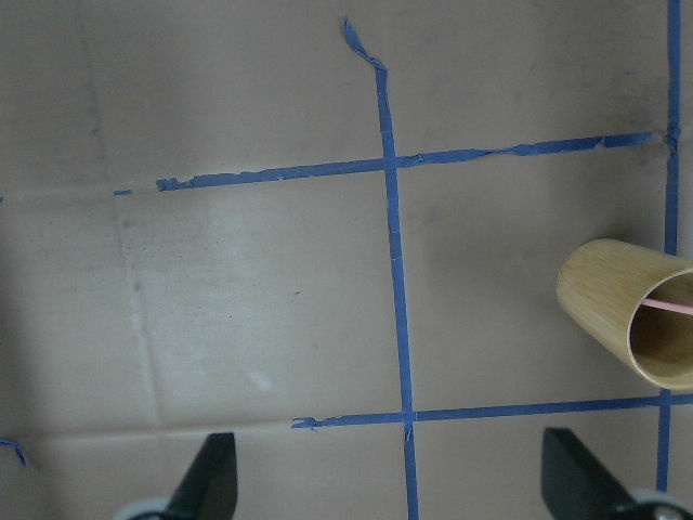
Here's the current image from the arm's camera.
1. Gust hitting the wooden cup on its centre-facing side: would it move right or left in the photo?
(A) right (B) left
A
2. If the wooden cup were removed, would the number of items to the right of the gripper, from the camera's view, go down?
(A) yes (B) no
A
